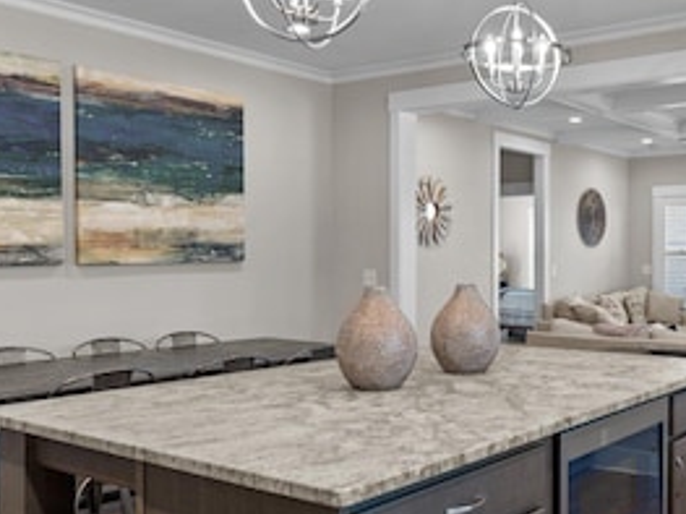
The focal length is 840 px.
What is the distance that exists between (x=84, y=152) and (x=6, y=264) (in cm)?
73

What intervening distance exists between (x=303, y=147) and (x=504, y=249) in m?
3.92

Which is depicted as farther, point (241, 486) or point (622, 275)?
point (622, 275)

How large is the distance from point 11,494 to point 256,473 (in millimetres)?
882

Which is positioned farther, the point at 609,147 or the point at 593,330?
the point at 609,147

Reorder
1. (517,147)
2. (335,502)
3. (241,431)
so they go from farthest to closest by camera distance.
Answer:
1. (517,147)
2. (241,431)
3. (335,502)

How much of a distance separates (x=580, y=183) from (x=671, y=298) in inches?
65.5

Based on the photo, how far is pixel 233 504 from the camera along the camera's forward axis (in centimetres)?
169

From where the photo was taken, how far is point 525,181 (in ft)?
30.6

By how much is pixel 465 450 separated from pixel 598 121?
6.16 meters

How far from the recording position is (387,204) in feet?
19.6

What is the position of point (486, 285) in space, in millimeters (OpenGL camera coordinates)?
(1309, -258, -7519)

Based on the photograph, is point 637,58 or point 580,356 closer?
point 580,356

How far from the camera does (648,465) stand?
2447 mm

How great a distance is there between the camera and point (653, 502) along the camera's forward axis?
246 cm

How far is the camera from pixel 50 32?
4.96 m

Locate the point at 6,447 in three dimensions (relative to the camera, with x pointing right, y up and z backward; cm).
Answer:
(-77, -45, -221)

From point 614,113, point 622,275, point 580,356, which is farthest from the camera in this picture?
point 622,275

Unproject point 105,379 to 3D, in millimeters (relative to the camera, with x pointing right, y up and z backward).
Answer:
(-899, -486, -3617)

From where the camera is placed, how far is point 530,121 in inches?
299

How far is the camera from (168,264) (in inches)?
213

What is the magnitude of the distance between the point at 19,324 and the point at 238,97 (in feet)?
6.39

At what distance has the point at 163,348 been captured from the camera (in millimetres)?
5064
